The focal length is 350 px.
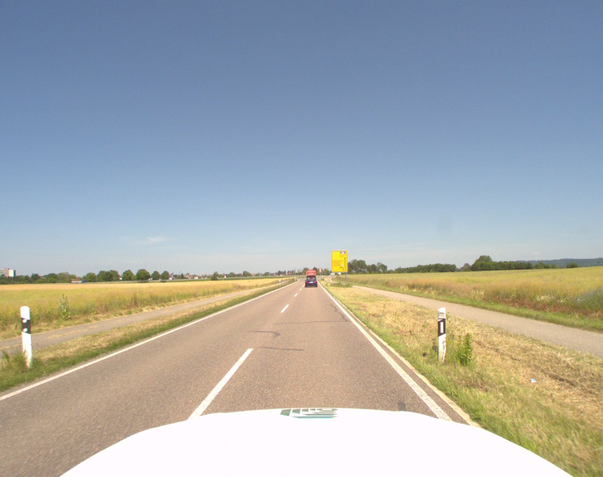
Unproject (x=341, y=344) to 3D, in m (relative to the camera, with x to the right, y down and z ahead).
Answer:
(0.88, 2.32, 7.53)

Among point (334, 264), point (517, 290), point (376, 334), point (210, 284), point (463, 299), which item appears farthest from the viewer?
point (334, 264)

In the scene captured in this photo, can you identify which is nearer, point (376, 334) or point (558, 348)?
point (558, 348)

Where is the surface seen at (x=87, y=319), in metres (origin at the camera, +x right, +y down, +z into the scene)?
(-9.70, 3.64, 15.67)

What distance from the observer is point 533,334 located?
9.39 metres

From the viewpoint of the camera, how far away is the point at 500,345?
24.5ft

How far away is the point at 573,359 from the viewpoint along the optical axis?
6304 mm

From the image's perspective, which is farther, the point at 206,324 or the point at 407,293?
the point at 407,293

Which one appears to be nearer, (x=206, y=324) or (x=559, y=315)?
(x=206, y=324)

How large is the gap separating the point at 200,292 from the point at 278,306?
20.7 meters

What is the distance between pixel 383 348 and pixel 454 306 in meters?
12.5

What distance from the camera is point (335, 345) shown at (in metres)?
7.54

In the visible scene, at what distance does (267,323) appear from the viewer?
1134 cm

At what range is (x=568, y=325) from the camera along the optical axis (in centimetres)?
1099

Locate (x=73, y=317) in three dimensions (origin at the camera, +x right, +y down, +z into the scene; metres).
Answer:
(-10.92, 3.74, 16.54)

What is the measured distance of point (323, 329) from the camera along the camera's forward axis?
32.4 feet

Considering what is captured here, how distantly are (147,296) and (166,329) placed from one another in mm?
15435

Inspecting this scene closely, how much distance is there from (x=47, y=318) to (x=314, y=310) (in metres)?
11.8

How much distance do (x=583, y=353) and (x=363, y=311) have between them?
8.18m

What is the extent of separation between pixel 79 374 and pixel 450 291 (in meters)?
27.0

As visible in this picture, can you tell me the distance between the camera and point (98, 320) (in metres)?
16.2

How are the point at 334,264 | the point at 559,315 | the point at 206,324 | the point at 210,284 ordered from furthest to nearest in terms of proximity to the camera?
the point at 334,264, the point at 210,284, the point at 559,315, the point at 206,324

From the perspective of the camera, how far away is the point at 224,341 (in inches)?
327
